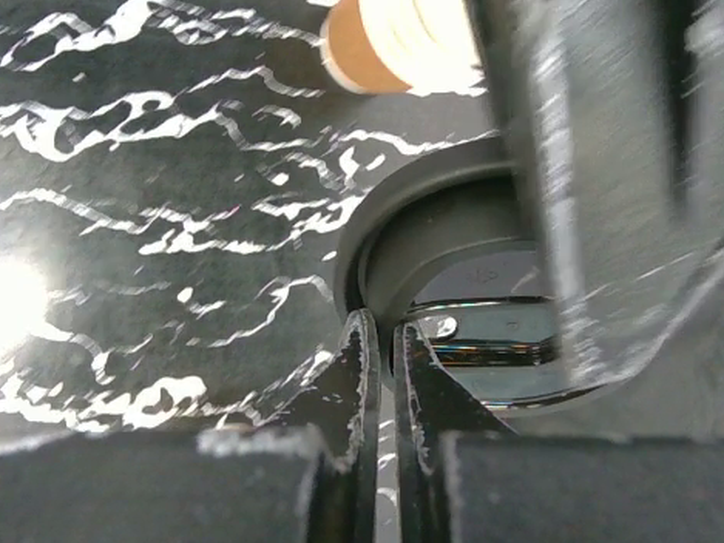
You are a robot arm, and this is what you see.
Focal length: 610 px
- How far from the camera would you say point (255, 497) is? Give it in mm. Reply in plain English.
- That's 43 mm.
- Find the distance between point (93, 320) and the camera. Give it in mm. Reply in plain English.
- 342 mm, roughly.
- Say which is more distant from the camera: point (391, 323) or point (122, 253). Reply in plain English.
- It's point (122, 253).
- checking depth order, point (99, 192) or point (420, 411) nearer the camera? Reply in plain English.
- That's point (420, 411).
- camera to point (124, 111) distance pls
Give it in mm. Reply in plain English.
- About 339 mm.
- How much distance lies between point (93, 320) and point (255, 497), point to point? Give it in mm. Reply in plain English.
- Around 331 mm.
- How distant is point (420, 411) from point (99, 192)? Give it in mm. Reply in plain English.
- It's about 301 mm.
